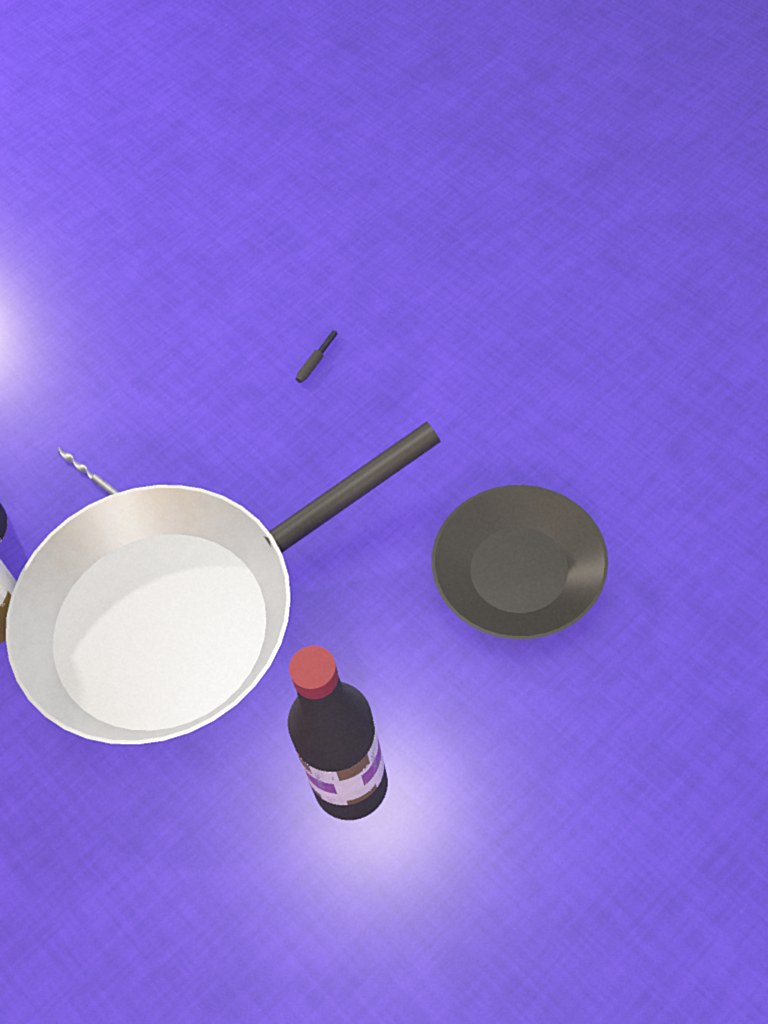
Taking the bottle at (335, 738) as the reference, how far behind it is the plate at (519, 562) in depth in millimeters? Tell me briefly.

Roughly 231 mm farther from the camera.

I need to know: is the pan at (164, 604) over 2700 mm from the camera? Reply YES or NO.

NO

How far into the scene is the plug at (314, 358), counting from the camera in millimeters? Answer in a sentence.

That's 1212 mm.

